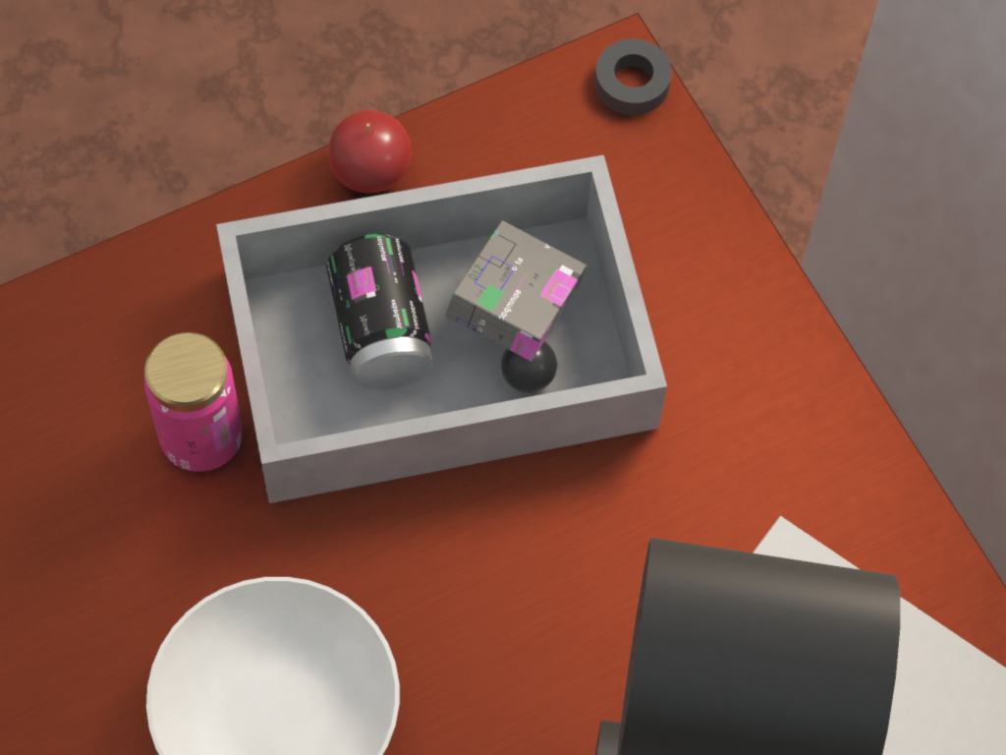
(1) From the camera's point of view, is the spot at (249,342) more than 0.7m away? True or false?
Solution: True.
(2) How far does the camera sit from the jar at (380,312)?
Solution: Approximately 1.74m.
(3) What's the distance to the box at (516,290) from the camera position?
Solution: Approximately 1.75m.
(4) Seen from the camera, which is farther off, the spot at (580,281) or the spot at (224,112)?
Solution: The spot at (224,112).
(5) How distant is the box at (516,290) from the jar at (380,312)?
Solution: Approximately 0.10m.
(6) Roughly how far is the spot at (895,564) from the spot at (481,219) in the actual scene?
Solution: Approximately 0.41m.
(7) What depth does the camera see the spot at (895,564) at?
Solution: Approximately 1.73m.
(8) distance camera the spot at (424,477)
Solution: Approximately 1.76m.
